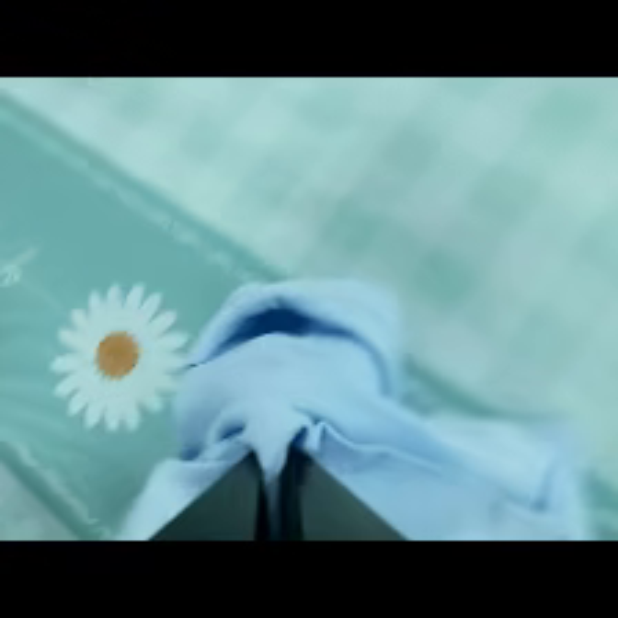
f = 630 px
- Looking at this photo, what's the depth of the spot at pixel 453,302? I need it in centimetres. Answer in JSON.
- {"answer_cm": 43.0}
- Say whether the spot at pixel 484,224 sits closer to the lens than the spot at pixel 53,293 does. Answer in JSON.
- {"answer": true}
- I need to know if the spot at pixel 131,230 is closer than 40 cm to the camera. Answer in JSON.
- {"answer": false}
